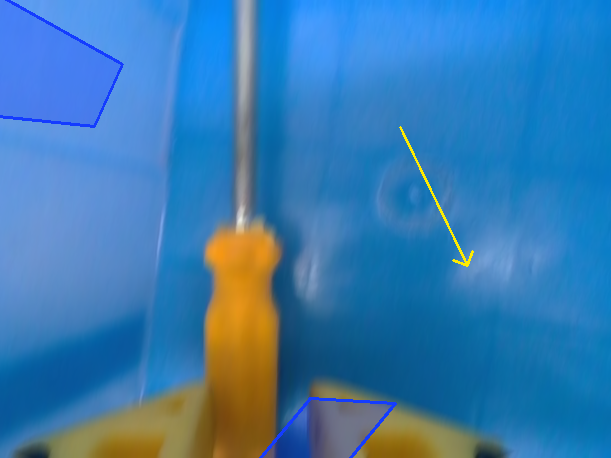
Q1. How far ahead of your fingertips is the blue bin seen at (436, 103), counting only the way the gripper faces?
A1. Approx. 1.2 inches.

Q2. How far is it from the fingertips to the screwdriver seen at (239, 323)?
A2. Close to 0.8 inches.

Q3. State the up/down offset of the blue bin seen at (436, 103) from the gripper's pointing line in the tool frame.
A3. Looks like 2.3 inches up.

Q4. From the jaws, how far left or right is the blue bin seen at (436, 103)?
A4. Best guess: 1.5 inches right.

